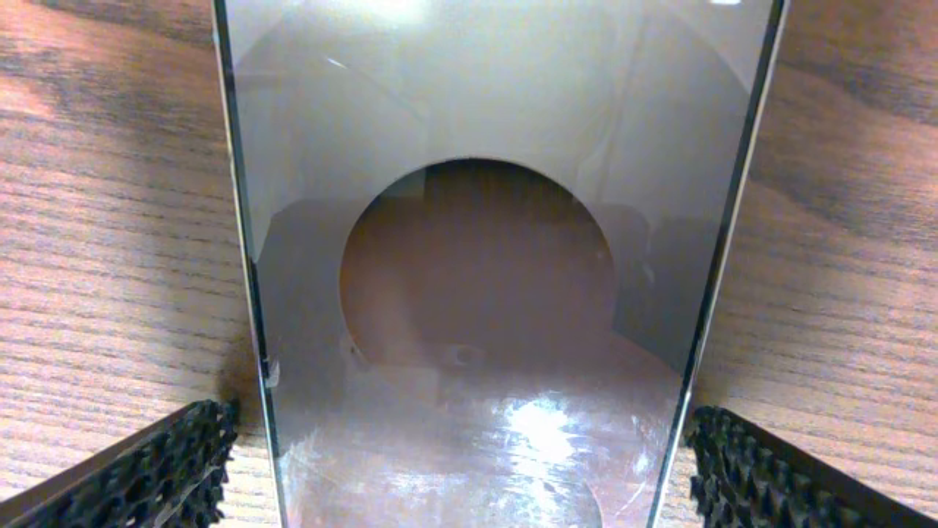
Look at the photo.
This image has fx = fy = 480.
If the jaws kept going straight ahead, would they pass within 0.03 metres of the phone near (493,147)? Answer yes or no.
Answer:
no
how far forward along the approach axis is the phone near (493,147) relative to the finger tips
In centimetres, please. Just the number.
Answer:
0.7
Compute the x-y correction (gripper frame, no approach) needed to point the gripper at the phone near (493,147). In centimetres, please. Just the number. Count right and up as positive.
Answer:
(0.4, 5.5)
